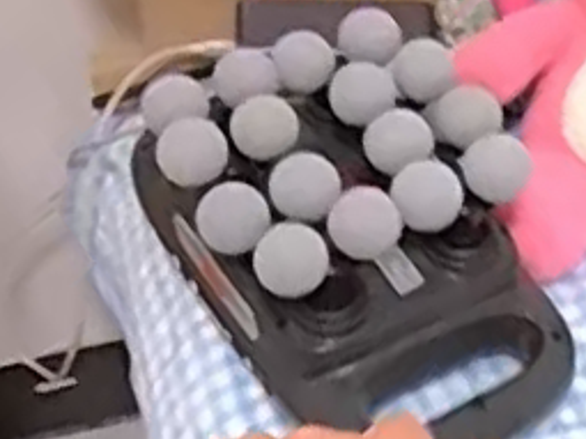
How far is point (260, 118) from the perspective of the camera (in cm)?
69.5

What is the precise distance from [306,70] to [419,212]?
125 millimetres

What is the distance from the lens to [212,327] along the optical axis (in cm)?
74.9

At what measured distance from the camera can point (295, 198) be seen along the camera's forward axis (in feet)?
2.17

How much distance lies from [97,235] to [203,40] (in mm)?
149

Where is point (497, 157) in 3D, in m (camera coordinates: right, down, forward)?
(0.104, -0.032, 0.676)

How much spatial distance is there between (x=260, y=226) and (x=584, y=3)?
0.25 metres

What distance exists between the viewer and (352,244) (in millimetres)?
647

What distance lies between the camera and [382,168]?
0.70m

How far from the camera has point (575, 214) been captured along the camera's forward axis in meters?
0.76

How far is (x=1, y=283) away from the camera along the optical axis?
113.2 cm

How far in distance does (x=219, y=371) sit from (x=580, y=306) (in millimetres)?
206

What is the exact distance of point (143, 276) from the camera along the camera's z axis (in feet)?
2.67

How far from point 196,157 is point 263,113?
41mm

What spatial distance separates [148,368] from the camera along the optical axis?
2.583 ft

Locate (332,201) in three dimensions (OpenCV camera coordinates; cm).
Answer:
(1.9, -0.9, 65.6)

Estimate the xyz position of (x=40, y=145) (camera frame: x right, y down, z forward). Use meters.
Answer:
(-0.211, -0.061, 1.135)

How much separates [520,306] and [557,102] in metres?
0.14
